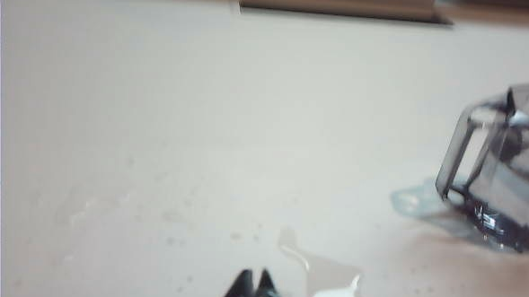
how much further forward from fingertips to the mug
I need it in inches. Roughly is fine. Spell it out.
six inches
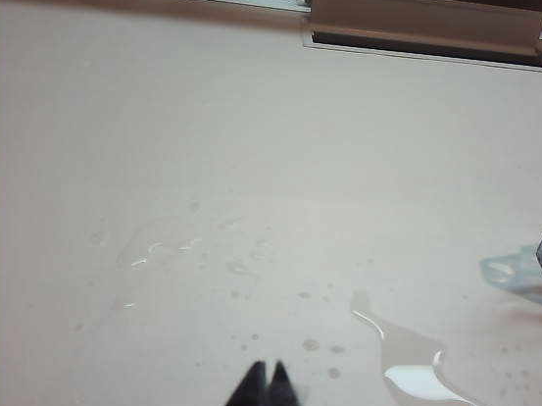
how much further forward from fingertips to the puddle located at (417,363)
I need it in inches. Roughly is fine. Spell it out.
four inches
